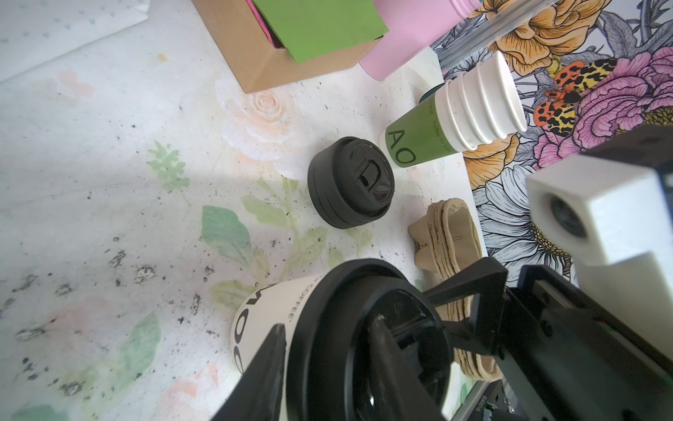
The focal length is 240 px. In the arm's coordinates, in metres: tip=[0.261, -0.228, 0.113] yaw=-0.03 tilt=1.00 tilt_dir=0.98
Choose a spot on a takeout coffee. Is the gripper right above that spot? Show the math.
Takeout coffee: at (262, 313)
Where the gripper would land: (326, 339)
Error right in the image ≈ 0.001 m
Error up in the image ≈ 0.005 m
Image right, in the arm's axes = (cos(yaw), sin(yaw)) = (cos(-0.03), sin(-0.03)) = (1.000, -0.030)
Image up, in the arm's axes = (-sin(yaw), cos(yaw)) = (0.030, 1.000)
Move = error right × image right + error up × image up = 0.001 × (1.000, -0.030) + 0.005 × (0.030, 1.000) = (0.001, 0.005) m
Target = tip + move = (0.261, -0.228) + (0.001, 0.005) = (0.262, -0.223) m
Length of the move = √(0.001² + 0.005²) = 0.005 m
Lined up (within 0.02 m)? 0.005 < 0.02, so yes
